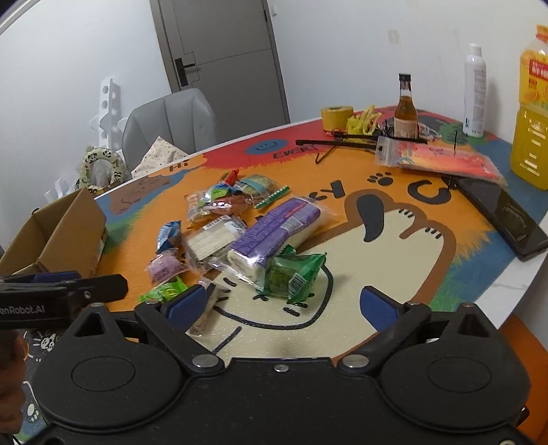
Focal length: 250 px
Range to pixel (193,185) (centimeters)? 46.1
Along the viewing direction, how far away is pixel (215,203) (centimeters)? 31.9
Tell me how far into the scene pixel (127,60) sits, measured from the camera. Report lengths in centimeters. 133.8
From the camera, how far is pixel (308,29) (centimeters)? 113.8
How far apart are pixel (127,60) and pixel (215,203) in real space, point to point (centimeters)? 188.9
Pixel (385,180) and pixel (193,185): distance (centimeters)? 33.6
